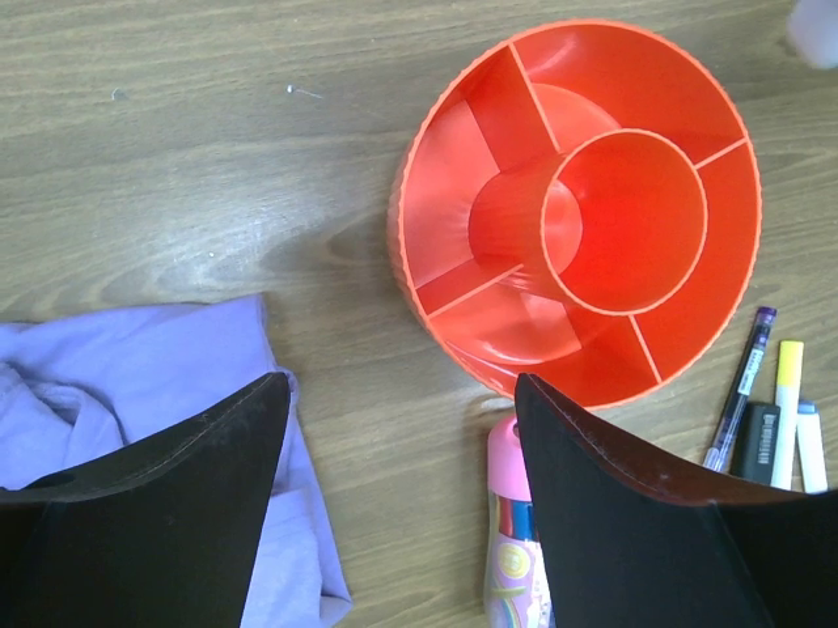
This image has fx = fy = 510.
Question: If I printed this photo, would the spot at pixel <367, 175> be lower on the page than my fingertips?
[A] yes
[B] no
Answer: [B]

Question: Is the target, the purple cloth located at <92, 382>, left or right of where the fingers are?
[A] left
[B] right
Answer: [A]

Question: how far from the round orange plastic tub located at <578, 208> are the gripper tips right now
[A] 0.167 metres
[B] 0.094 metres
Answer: [A]

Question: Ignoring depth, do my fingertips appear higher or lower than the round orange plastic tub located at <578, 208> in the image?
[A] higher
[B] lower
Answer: [B]

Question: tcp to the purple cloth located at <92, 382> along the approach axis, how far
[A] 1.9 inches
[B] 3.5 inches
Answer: [A]

